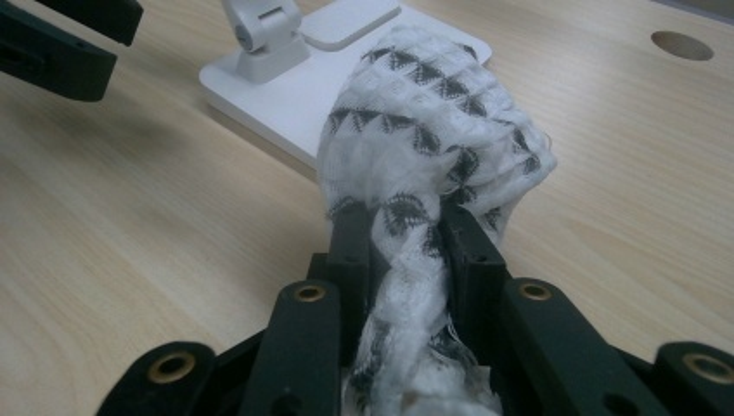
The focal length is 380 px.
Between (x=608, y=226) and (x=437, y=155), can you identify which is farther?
(x=608, y=226)

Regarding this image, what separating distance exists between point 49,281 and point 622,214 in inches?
10.59

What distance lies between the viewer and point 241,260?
0.540 ft

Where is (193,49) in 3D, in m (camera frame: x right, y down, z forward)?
(-0.122, -0.111, 0.263)

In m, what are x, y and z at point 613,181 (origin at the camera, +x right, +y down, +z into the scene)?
(0.139, -0.015, 0.211)

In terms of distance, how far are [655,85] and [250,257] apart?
1.012ft

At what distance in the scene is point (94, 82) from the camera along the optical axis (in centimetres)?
14.7

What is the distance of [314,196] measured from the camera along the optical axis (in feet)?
0.622

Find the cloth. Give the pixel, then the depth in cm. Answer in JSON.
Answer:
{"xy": [433, 148], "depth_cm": 8.8}

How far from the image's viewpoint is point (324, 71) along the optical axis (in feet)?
0.752

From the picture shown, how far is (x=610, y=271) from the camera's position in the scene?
0.174 meters

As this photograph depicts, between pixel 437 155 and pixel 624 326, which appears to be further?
pixel 624 326

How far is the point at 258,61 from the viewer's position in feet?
0.689

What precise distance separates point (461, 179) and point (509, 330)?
0.128ft

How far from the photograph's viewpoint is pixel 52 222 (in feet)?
0.557

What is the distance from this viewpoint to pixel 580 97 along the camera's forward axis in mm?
259

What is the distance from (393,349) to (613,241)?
0.540ft

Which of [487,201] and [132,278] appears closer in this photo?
[487,201]
